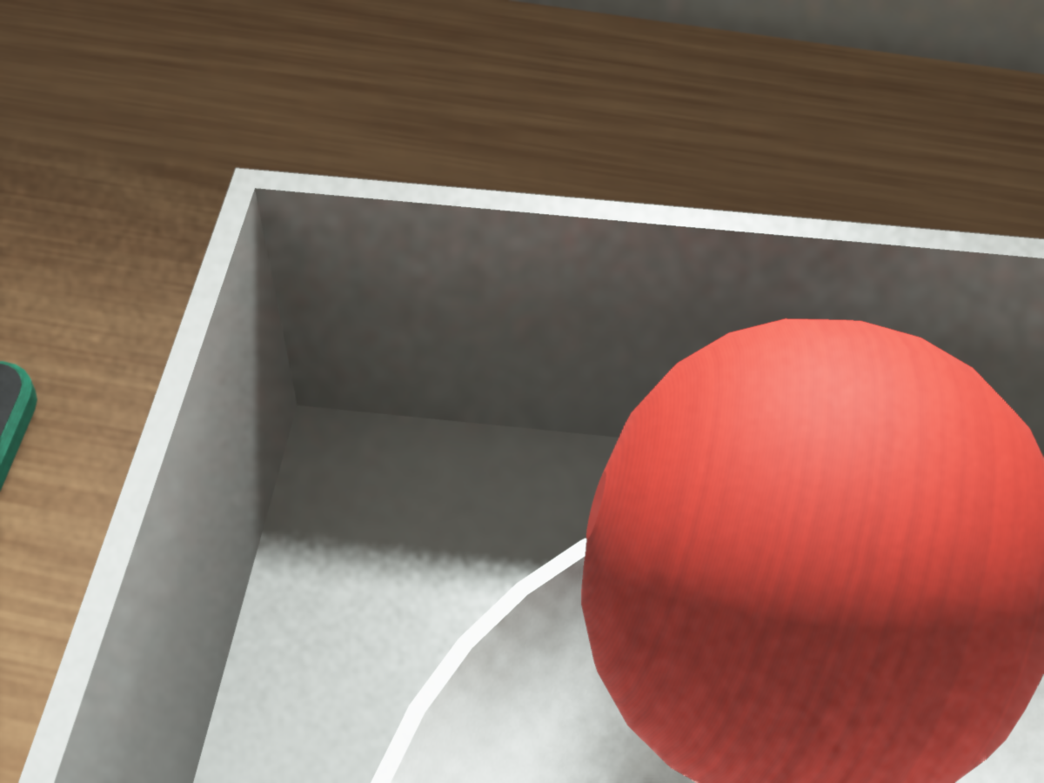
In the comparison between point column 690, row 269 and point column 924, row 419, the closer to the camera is point column 924, row 419.
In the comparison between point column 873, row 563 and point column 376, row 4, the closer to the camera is point column 873, row 563.
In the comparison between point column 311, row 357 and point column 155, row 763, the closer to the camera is point column 155, row 763.
